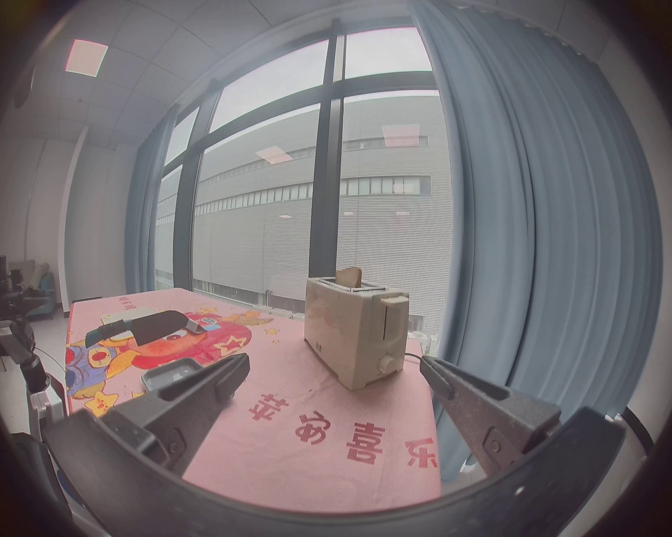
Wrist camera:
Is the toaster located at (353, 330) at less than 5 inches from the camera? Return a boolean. False
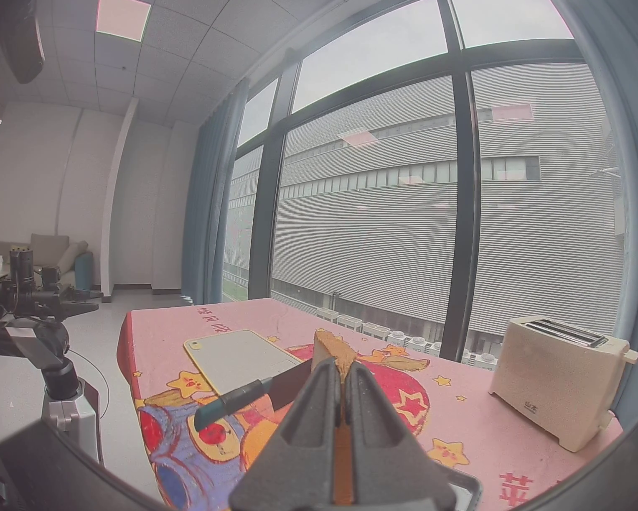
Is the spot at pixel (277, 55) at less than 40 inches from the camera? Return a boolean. False
